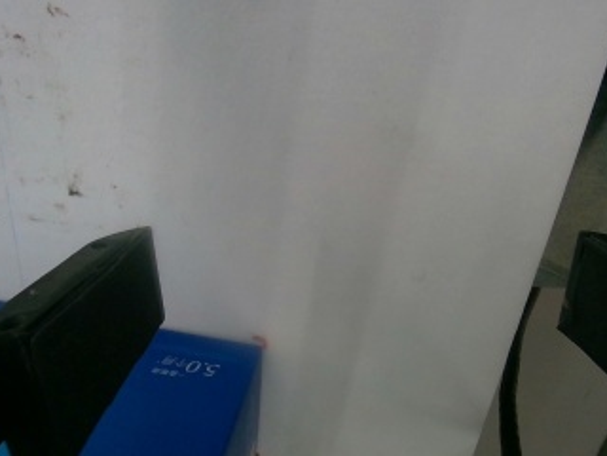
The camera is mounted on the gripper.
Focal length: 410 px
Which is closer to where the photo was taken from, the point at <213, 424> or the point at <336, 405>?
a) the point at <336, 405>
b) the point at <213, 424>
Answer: b
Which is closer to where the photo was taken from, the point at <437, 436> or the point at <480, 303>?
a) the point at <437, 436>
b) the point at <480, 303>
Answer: b
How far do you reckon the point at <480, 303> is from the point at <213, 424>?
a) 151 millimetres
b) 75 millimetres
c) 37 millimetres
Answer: a
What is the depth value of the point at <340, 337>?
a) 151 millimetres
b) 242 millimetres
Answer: b
